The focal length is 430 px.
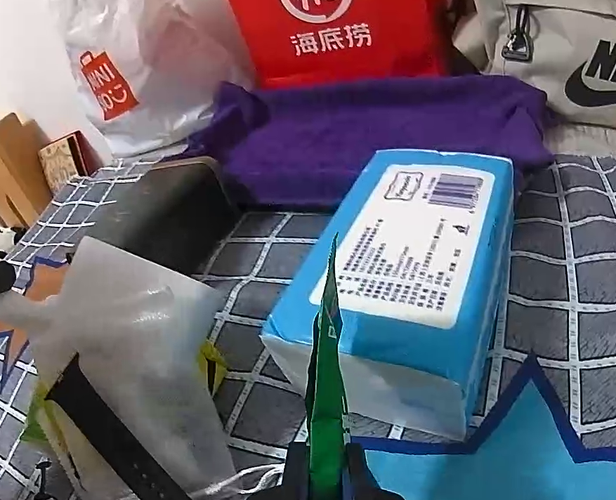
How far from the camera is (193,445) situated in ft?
0.605

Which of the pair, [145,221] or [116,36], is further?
[116,36]

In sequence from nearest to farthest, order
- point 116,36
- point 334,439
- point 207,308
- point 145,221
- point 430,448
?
point 334,439 < point 430,448 < point 207,308 < point 145,221 < point 116,36

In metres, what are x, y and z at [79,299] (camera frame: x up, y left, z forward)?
(-0.020, 0.114, 0.194)

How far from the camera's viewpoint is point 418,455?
172mm

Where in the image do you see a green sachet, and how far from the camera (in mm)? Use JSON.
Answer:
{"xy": [327, 423], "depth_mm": 106}

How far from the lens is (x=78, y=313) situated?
19.1 cm

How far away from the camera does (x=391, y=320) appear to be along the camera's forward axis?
167 mm

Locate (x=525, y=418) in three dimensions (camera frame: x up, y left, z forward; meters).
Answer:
(-0.073, -0.101, 0.170)

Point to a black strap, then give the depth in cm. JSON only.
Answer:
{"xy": [127, 451], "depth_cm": 16.7}

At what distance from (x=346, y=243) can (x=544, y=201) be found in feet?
0.582

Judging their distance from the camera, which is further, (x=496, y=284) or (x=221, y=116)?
(x=221, y=116)

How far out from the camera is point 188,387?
187 mm

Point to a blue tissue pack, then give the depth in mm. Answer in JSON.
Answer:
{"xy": [415, 268], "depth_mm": 185}

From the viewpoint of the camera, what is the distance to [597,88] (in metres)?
0.336

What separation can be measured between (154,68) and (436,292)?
1.490 feet

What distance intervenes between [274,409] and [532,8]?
0.428m

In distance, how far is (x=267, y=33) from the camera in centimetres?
48.1

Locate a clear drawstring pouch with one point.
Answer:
[155,359]

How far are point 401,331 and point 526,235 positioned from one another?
0.510 feet

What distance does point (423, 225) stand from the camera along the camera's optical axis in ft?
0.672
